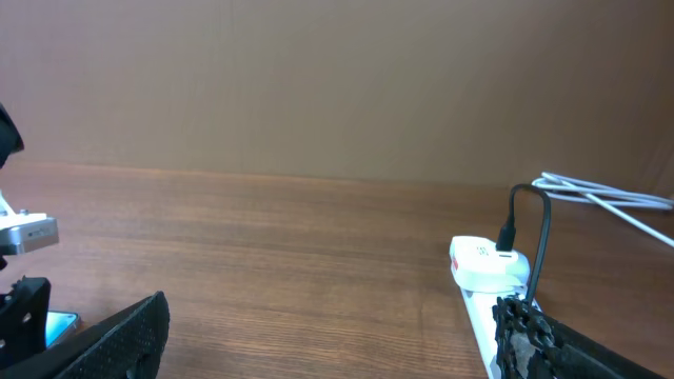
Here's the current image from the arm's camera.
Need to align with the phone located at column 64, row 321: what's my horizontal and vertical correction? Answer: left by 0.247 meters, down by 0.168 meters
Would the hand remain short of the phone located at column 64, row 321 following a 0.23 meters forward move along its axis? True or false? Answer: false
